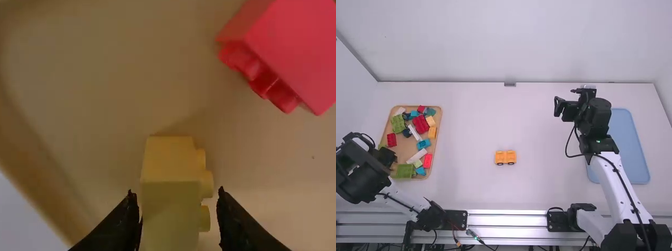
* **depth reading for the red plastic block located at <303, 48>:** 5.3 cm.
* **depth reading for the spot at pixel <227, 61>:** 7.3 cm.
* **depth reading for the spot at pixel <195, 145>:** 10.1 cm.
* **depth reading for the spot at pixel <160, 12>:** 8.0 cm.
